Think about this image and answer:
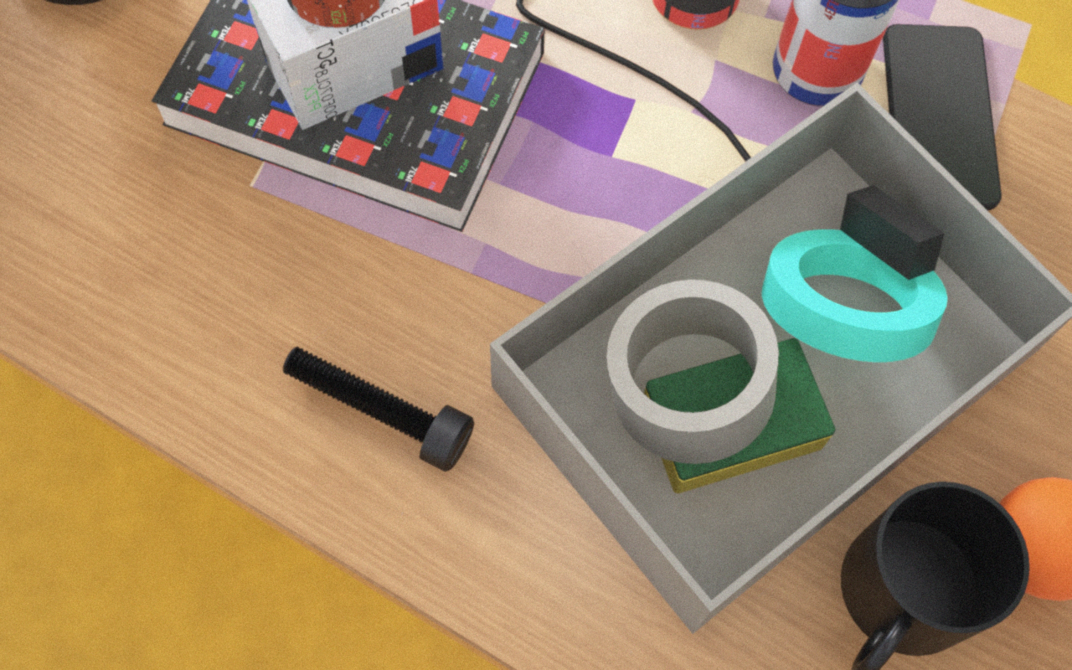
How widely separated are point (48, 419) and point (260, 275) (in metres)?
0.77

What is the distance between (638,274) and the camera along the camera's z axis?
0.84 metres

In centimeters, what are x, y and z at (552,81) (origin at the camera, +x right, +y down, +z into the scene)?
(1.2, -18.1, 92.2)

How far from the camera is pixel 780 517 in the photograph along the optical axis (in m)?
0.80

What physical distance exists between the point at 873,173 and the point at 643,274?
177mm

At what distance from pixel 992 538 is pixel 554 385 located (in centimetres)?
28.0

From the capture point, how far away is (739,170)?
81.2cm

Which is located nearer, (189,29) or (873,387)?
(873,387)

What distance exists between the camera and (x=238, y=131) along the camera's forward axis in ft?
2.84

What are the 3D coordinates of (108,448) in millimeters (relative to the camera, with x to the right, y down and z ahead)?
(-499, 132, 1503)

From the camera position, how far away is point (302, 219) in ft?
2.88

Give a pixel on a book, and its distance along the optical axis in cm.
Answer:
(376, 141), 86.5 cm

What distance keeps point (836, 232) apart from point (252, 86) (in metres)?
0.41

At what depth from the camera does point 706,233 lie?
2.837ft

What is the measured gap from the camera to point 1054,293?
790mm

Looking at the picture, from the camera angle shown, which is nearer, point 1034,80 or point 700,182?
point 700,182

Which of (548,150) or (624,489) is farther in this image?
(548,150)

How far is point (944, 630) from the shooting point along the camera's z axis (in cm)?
69.7

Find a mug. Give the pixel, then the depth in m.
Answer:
(933, 571), 0.790 m
